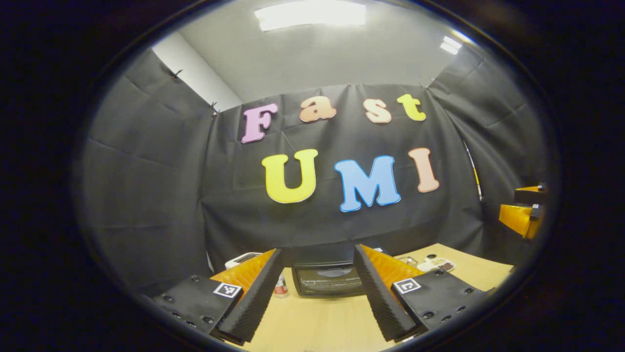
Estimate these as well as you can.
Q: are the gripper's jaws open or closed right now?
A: open
Q: Checking: how far is the spot at column 431, row 111 from my camera right now?
A: 92.1 centimeters
Q: What distance separates the point located at column 327, row 278 from the camera?
A: 44.7 centimeters
Q: Tell me the distance between the camera and the spot at column 389, row 106.
A: 98.4 centimeters
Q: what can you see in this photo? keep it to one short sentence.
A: colorful letters on a black curtain, a gripper with two black and orange fingers, a dark box-like object and a few small items on a table, and lights on the ceiling.
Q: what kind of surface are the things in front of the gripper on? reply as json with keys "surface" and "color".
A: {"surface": "table", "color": "light wood"}
